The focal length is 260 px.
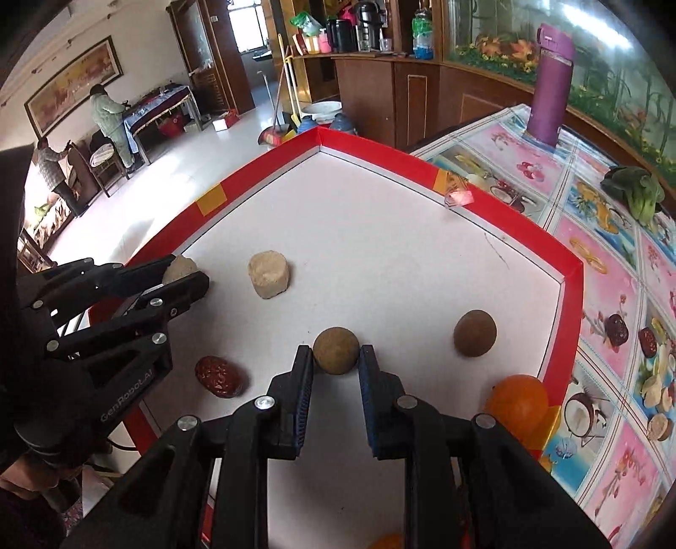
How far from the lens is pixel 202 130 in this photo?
267.0 cm

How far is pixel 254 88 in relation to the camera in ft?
9.65

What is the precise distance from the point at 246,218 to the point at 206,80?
4117 mm

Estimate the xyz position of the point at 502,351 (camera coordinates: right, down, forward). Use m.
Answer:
(0.098, 0.038, 0.125)

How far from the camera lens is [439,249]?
16.6 cm

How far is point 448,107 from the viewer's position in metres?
1.03

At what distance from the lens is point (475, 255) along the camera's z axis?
163 mm

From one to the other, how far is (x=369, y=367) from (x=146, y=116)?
359.1cm

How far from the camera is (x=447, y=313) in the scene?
14.1 cm

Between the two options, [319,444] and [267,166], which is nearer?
[319,444]

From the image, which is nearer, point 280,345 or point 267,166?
point 280,345

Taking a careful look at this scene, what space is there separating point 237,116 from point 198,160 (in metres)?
1.03

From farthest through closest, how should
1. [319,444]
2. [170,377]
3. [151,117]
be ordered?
1. [151,117]
2. [170,377]
3. [319,444]

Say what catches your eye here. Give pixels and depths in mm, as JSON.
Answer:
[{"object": "smooth brown ball", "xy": [336, 349], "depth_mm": 112}, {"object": "orange", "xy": [516, 401], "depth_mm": 85}]

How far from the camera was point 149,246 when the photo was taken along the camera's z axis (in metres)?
0.15

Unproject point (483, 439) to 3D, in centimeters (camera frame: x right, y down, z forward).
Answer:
(4.1, 4.3, 5.4)

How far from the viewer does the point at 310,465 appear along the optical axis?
0.335ft

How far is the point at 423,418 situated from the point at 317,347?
6.2 centimetres
